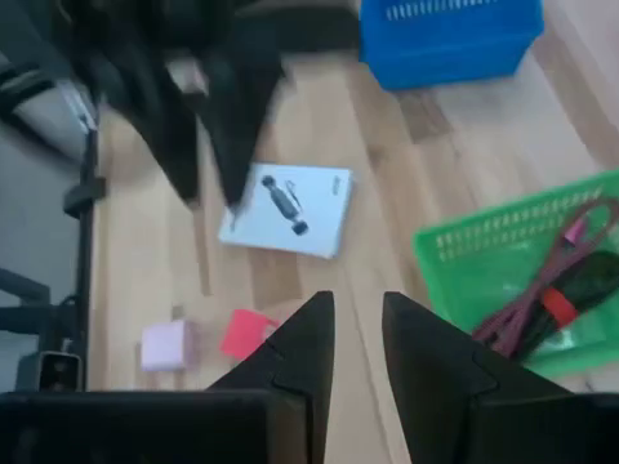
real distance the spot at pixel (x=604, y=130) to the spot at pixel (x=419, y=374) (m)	0.364
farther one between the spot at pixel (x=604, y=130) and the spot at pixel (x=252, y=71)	spot at pixel (x=604, y=130)
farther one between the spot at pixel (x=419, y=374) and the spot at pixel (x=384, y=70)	spot at pixel (x=384, y=70)
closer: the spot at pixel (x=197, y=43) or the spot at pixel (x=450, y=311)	spot at pixel (x=197, y=43)
